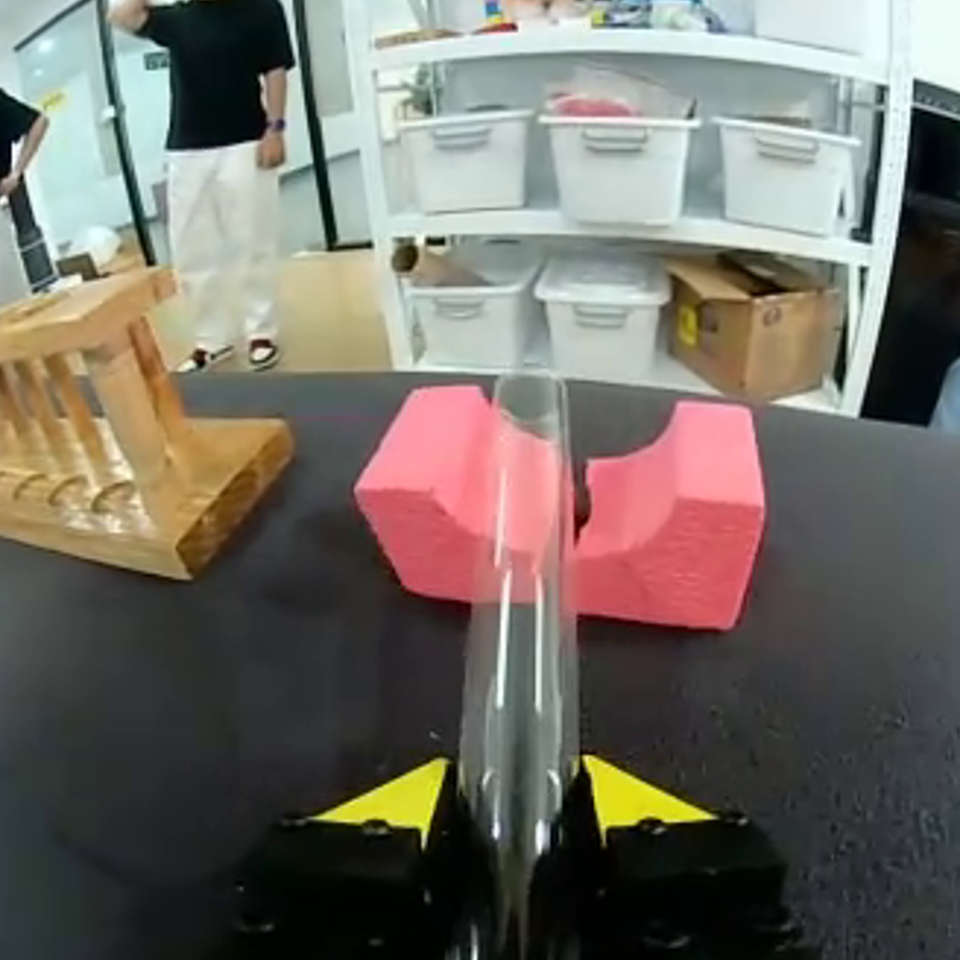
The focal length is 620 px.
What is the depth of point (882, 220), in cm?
101.2
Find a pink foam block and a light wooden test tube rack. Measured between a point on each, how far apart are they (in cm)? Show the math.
Pink foam block: at (677, 510), depth ≈ 12.4 cm
Light wooden test tube rack: at (144, 487), depth ≈ 15.9 cm
Offset in the image plane ≈ 14.6 cm
Depth offset = 15.9 − 12.4 = 3.5 cm
Total distance = √(offset in the image plane² + depth offset²) = √(14.6² + 3.5²) = 15.0 cm
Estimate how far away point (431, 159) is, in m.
1.146
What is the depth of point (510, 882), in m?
0.094
